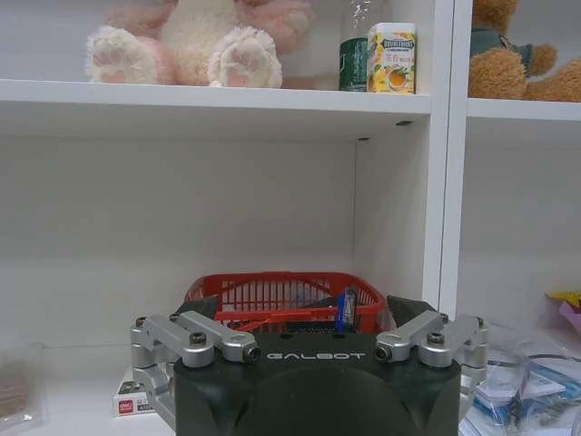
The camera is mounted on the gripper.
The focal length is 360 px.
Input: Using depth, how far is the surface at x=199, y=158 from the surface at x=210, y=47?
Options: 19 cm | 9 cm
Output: 19 cm
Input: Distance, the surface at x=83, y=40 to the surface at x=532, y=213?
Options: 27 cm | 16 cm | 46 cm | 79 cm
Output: 79 cm
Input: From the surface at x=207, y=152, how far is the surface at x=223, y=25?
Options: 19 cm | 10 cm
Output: 19 cm
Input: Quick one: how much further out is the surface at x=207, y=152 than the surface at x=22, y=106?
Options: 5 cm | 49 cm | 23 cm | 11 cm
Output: 23 cm
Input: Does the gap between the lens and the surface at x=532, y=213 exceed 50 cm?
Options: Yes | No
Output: Yes
